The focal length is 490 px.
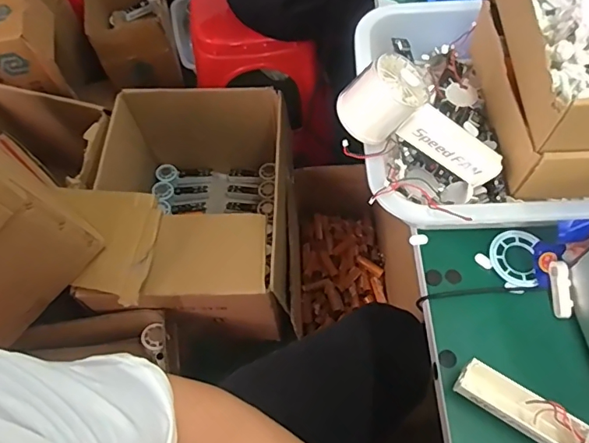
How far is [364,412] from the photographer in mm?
639

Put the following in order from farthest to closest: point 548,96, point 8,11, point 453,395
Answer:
1. point 8,11
2. point 453,395
3. point 548,96

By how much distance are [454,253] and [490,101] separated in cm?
15.6

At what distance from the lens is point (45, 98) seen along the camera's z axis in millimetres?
1109

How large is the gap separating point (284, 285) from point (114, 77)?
884 mm

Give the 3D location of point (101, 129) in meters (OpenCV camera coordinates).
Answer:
(-0.429, -0.204, 1.079)

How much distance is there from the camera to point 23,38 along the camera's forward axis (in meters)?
1.205

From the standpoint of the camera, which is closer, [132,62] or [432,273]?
[432,273]

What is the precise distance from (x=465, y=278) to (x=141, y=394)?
1.006 ft

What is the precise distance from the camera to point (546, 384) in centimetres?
42.4

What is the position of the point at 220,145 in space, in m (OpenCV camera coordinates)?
(-0.202, -0.206, 1.318)

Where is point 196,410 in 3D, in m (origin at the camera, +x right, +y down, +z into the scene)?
(-0.086, 0.165, 0.424)

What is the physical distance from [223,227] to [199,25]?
0.483m

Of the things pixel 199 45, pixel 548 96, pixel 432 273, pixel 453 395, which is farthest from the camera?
pixel 199 45

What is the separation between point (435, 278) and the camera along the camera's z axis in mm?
469

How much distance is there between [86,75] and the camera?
1659mm

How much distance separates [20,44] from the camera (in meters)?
1.210

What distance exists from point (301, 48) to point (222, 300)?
57.0cm

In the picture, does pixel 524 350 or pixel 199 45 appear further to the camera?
pixel 199 45

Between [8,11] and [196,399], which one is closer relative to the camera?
[196,399]

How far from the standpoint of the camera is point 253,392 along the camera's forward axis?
0.638 meters

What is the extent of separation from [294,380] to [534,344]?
31.4cm

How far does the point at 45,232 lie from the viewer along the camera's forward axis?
2.468 ft
